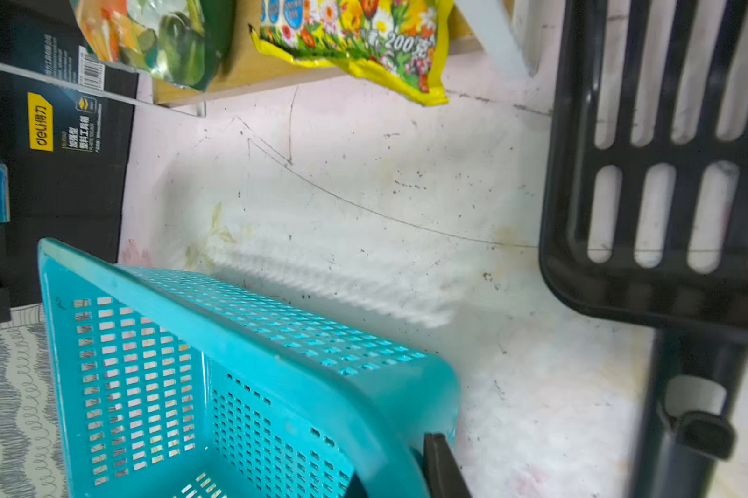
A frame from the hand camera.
From the camera's view, if the gripper moved a little rightward, would the space between it and the black slotted scoop @ [718, 309] get larger or smaller? Answer: Smaller
If you kept only the pixel columns with index below width / 2, would the black slotted scoop @ [718, 309] still be visible? Answer: No
